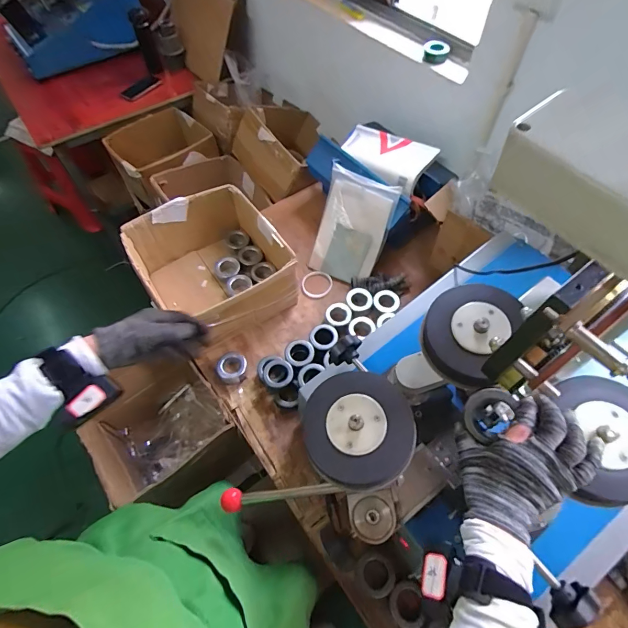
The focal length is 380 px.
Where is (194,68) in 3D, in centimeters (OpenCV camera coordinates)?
(-48.9, -100.7, 156.6)

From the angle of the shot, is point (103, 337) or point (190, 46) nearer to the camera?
point (103, 337)

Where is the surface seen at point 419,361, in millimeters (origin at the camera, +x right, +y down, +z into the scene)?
(160, 72, 577)

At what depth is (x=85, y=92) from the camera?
1448 millimetres

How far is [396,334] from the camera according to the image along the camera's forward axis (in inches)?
29.03

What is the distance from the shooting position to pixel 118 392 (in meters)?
0.477

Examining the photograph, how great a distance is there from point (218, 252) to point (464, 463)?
0.853 metres

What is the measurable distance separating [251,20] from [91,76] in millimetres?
652

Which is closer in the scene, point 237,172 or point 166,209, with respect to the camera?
point 166,209

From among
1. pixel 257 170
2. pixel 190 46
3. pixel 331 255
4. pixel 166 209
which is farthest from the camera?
pixel 190 46

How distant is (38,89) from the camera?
1414 millimetres

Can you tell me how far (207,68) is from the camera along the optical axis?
1.528 m

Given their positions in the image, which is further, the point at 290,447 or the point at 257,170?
the point at 257,170

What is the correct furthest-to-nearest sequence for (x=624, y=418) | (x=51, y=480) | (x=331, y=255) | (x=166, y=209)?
(x=331, y=255)
(x=166, y=209)
(x=51, y=480)
(x=624, y=418)

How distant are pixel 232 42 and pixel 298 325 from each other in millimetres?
1219

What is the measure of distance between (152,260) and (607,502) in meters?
1.030

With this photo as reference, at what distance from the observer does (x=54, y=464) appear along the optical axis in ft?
1.714

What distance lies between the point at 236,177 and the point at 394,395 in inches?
42.10

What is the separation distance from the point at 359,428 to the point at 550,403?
20.6 centimetres

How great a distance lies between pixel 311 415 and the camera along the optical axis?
0.464m

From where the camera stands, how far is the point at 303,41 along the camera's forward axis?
1356 millimetres

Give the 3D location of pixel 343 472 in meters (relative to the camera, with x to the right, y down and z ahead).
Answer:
(0.033, 0.180, 0.432)

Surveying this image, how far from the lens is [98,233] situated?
2.034m
